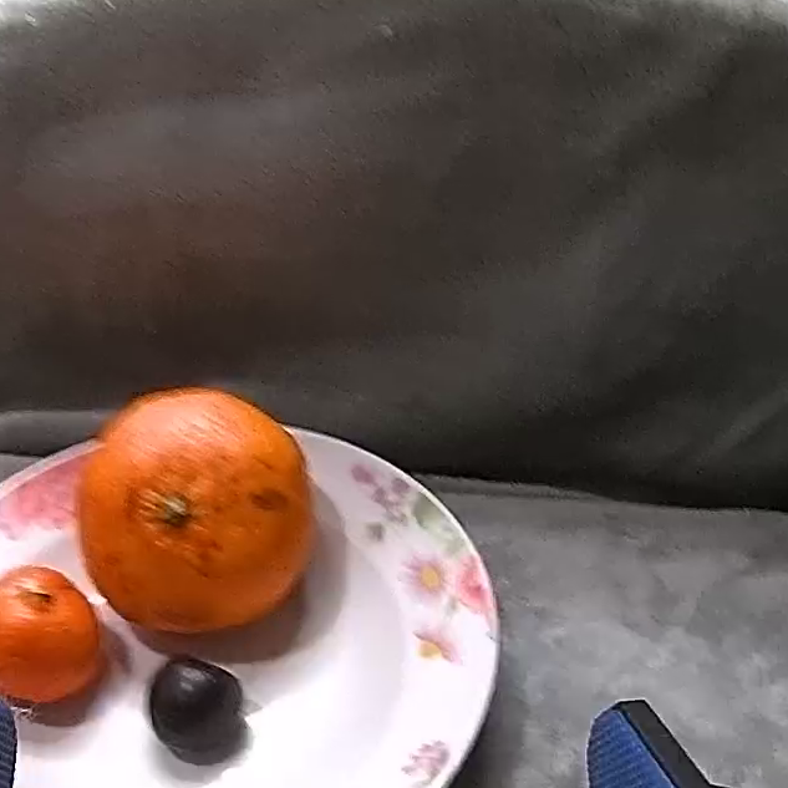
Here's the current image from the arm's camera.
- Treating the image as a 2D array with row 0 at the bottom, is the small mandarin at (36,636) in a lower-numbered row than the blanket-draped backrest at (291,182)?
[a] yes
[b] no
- a
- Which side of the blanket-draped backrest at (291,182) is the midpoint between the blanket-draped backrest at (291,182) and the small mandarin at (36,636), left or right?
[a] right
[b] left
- b
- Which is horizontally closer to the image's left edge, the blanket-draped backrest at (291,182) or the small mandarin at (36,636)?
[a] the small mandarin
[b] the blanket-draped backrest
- a
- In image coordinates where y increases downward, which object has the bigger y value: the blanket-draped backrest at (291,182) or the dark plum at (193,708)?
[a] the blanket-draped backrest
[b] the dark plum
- b
